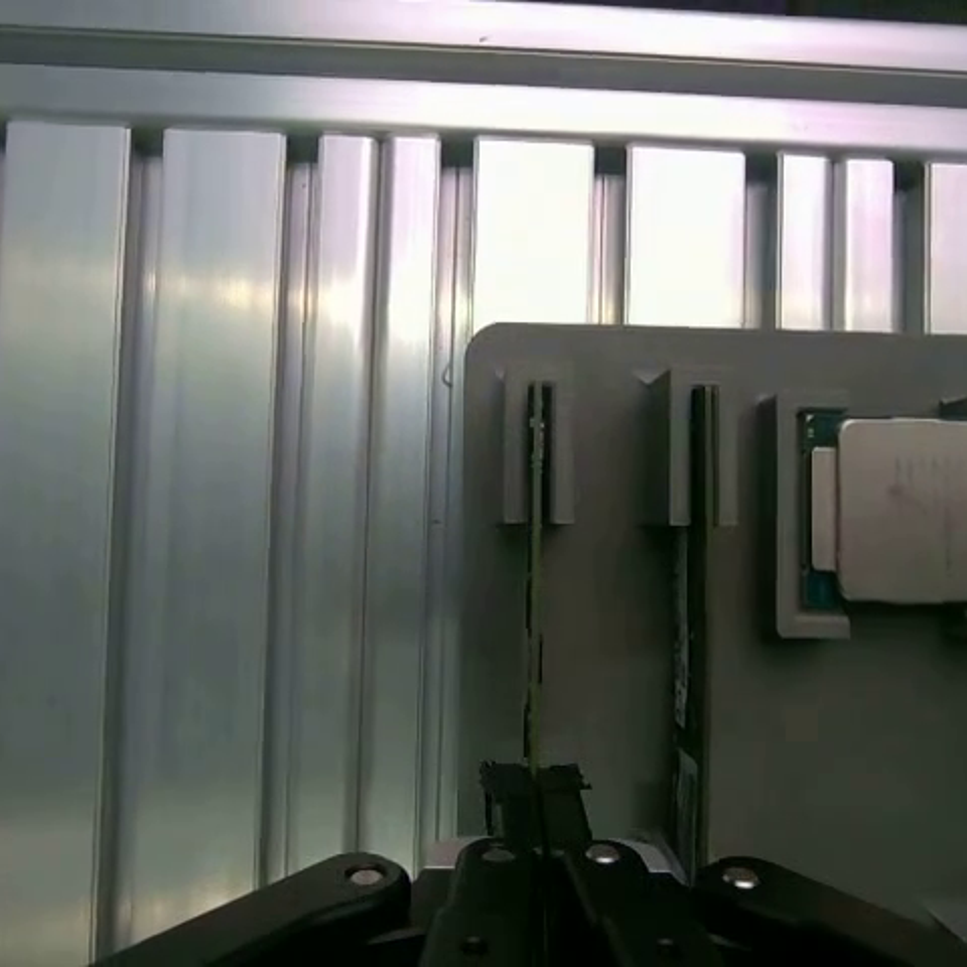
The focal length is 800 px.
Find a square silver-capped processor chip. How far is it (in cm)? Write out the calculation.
Location: (913, 478)
Opposite edges: (916, 420), (916, 603)
Apparent size = 603 − 420 = 183 px
Physical size ≈ 4.3 cm
Distance = focal length × physical size / apparent size = 800 × 4.3 / 183 = 18.8 cm
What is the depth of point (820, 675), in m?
0.194
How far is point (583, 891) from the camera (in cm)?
9.8
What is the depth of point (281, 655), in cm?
19.9
